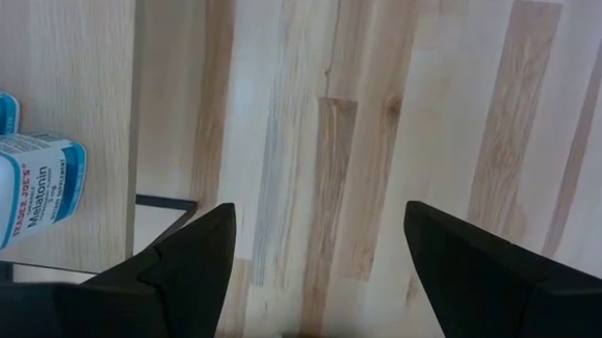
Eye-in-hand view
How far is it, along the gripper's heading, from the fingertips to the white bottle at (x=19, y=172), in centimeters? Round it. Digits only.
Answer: 5
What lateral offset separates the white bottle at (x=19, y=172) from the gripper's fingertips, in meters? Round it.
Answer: left 0.14
